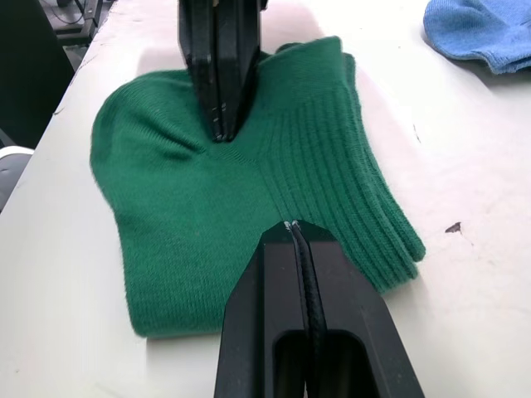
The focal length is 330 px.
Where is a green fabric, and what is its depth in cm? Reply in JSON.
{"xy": [194, 201], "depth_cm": 11.3}
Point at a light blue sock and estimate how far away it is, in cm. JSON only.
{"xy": [489, 31], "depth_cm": 16.3}
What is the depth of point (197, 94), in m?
0.128
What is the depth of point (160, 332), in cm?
8.7
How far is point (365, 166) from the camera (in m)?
0.108
